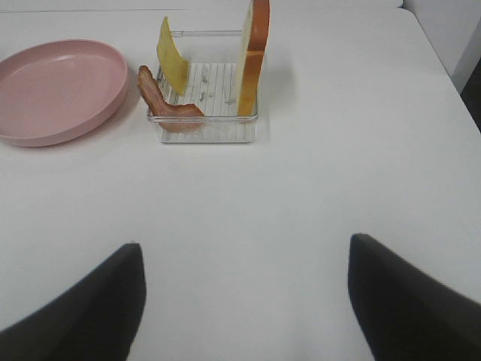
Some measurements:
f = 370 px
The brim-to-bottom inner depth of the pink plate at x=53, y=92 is 23 mm.
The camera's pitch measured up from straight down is 37°.
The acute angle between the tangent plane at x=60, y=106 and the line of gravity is 89°.
